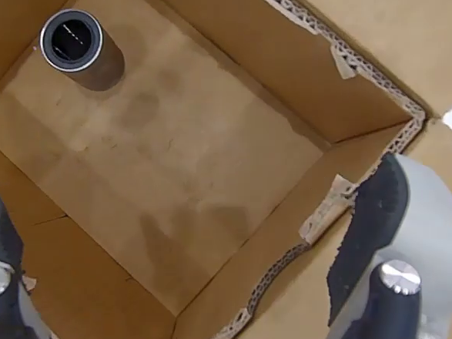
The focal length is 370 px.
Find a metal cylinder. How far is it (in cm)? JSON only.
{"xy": [75, 42], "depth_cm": 31.6}
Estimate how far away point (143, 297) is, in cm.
32.8
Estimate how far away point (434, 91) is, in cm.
18.2
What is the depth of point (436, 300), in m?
0.076
